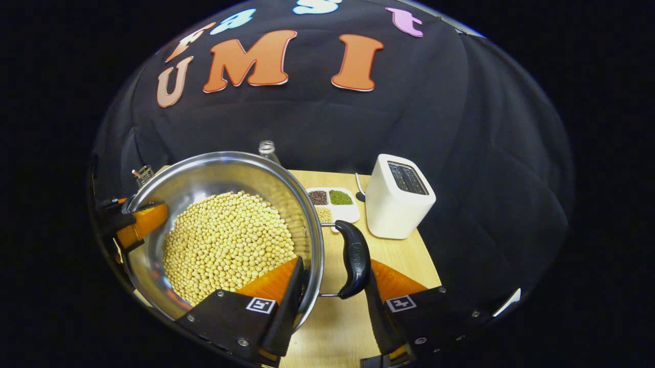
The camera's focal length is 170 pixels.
> Which is further off, the spot at [317, 247] or the spot at [190, 200]? Answer in JSON.
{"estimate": "spot at [190, 200]"}
> is the camera less than 2 inches away from the spot at [294, 315]
Answer in JSON.
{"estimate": false}
> How far is the spot at [185, 219] from where the picture was taken (inches)? Answer in JSON.
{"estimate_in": 7.0}
> what is distance of the spot at [266, 203] to the camera
Answer in inches. Answer in JSON.
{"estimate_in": 8.5}
> how much behind the spot at [224, 260] is the spot at [226, 160]
Answer in inches. Answer in JSON.
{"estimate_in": 1.6}
